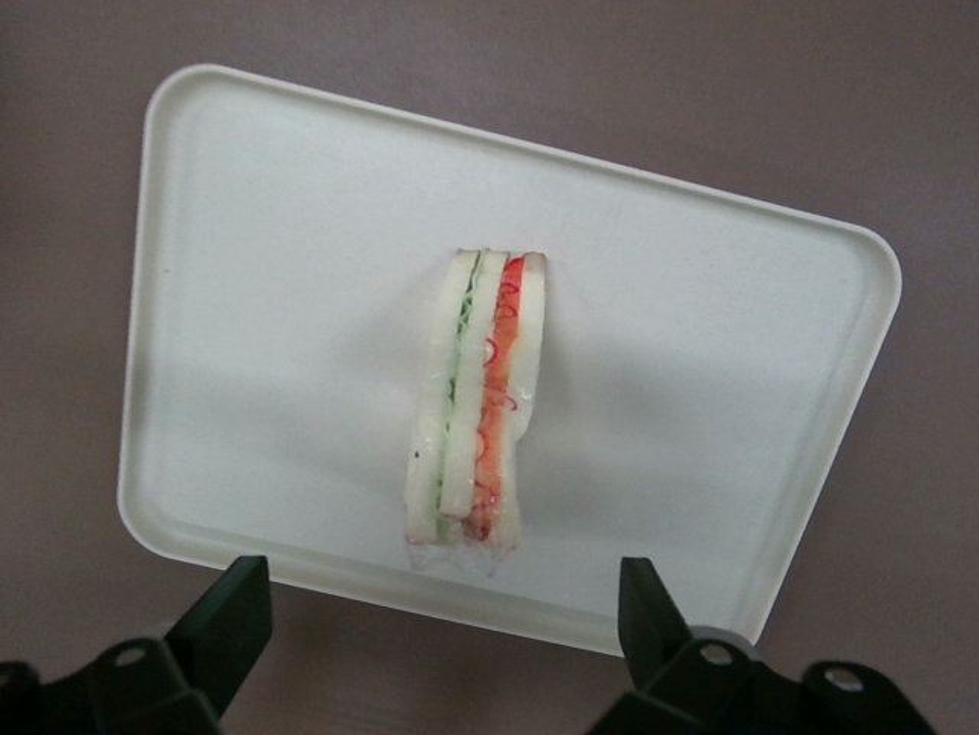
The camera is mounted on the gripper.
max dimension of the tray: 0.386 metres.
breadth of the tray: 0.270 metres.
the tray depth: 0.303 metres.
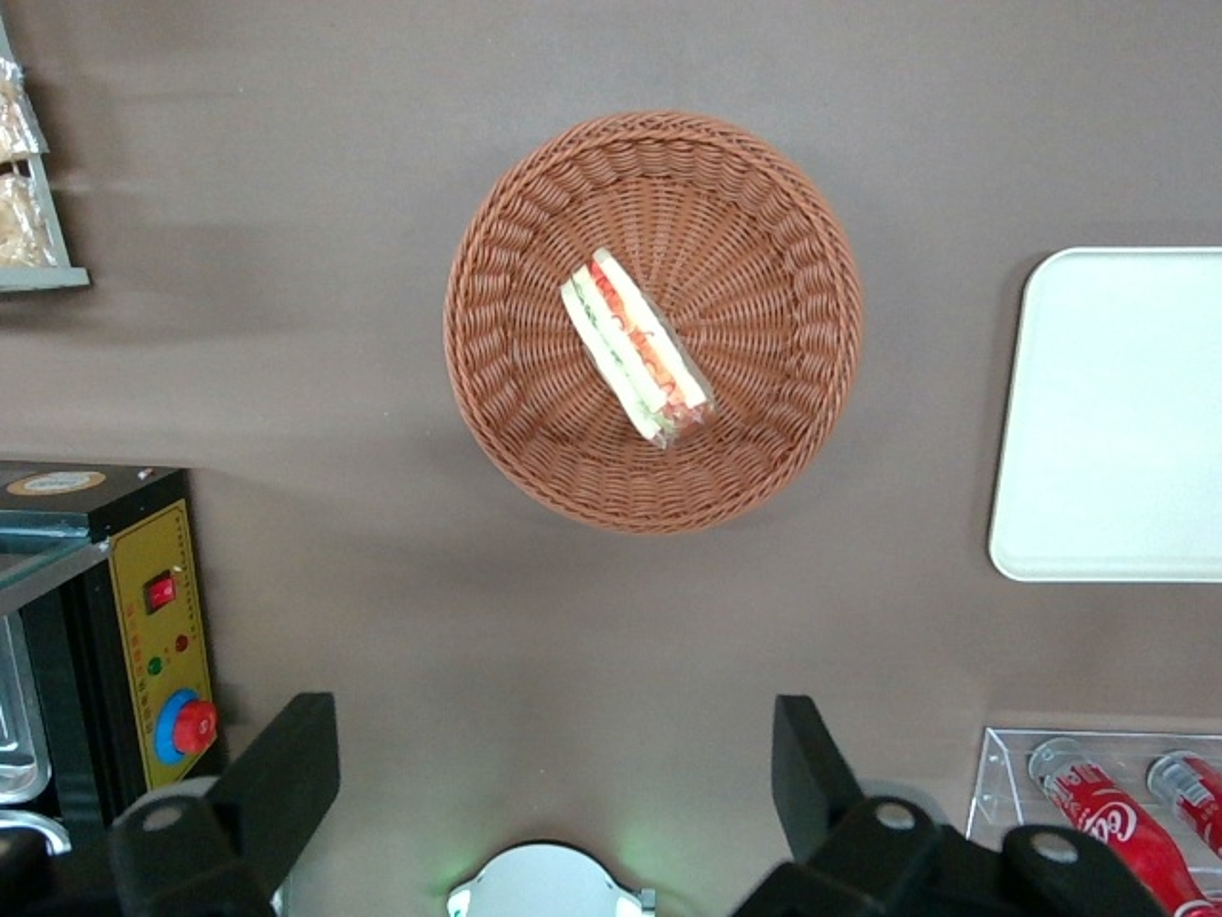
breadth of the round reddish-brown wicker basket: 0.291 metres.
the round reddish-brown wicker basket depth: 0.547 metres.
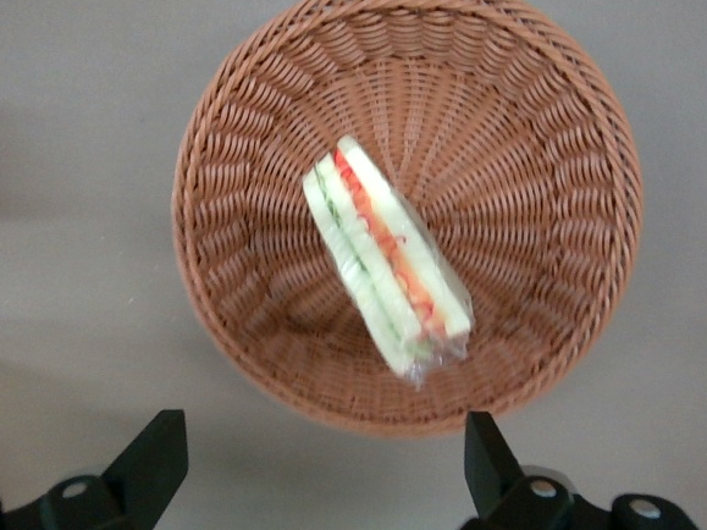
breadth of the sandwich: 0.054 metres.
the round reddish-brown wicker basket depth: 0.295 metres.
